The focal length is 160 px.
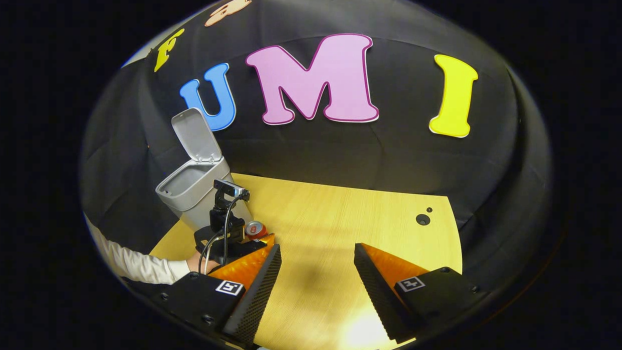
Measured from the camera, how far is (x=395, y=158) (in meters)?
0.477

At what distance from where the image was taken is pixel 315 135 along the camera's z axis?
50.8 cm

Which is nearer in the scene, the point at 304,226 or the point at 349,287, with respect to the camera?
the point at 349,287

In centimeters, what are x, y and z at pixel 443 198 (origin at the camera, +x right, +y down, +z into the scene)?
(55.7, 10.8, 49.5)

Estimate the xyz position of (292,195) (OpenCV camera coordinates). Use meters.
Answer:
(-0.076, 0.098, 0.659)

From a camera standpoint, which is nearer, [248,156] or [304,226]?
[304,226]

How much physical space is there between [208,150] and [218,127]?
227 millimetres

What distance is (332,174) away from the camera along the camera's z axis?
2.009 feet

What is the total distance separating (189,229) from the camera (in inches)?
22.71

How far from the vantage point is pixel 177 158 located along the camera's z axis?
1.889 feet

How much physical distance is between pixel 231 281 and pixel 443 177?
0.677 metres

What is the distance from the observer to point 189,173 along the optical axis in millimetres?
466

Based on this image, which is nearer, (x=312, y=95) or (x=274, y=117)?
(x=312, y=95)

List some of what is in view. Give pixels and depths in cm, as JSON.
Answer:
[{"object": "garbage bin", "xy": [195, 191], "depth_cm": 33.3}]

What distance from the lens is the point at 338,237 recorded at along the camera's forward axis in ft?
1.523

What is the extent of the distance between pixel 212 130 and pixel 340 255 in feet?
2.456

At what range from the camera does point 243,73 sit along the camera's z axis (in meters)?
0.400

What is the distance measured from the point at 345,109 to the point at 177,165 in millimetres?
800
